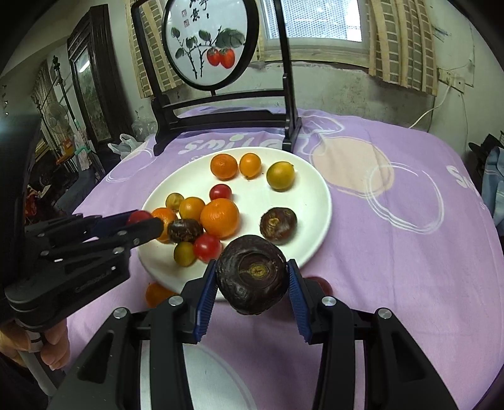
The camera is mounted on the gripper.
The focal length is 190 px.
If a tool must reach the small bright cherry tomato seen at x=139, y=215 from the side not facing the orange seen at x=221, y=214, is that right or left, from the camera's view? left
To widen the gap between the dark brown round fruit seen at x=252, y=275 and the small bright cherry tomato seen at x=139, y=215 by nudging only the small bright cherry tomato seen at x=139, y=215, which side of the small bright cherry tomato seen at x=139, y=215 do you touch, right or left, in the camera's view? right
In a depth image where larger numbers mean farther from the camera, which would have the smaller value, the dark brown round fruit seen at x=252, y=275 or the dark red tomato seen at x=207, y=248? the dark brown round fruit
